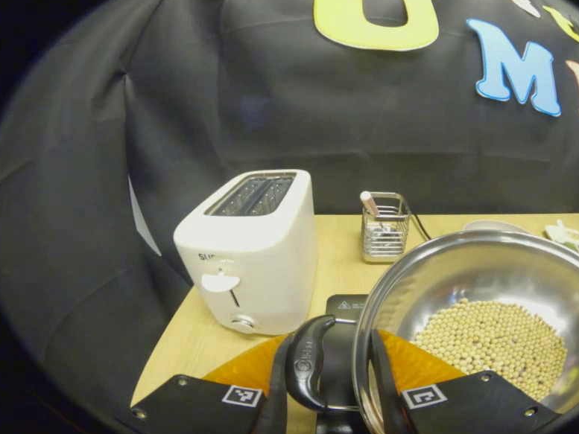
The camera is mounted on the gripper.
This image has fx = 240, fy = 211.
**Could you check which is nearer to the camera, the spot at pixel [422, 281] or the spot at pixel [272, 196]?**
the spot at pixel [422, 281]

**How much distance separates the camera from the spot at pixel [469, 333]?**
15.2 cm

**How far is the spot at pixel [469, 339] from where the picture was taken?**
14.6 cm

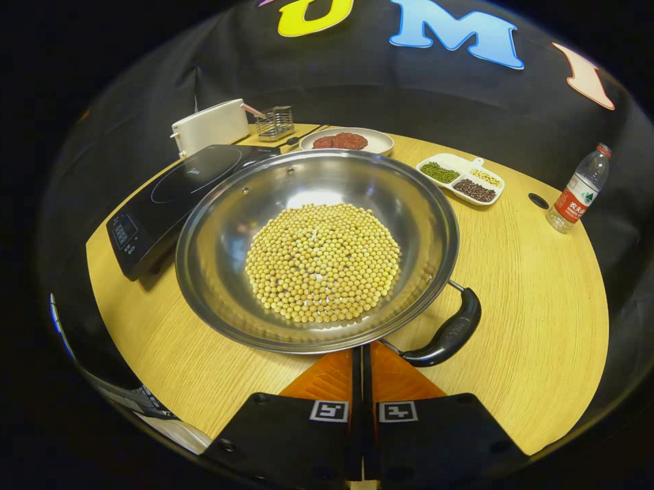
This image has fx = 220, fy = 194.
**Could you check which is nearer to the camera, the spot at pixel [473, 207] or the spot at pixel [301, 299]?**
the spot at pixel [301, 299]

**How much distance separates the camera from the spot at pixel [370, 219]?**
25.7 cm

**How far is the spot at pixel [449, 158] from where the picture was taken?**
39.2 cm

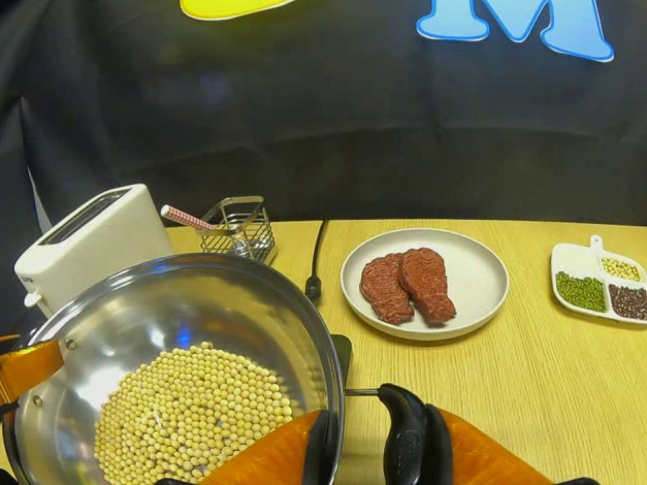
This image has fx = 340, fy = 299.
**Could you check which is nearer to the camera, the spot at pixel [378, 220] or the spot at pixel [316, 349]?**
the spot at pixel [316, 349]

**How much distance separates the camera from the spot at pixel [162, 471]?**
15.0 cm

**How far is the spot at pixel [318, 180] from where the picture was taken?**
60.2 cm

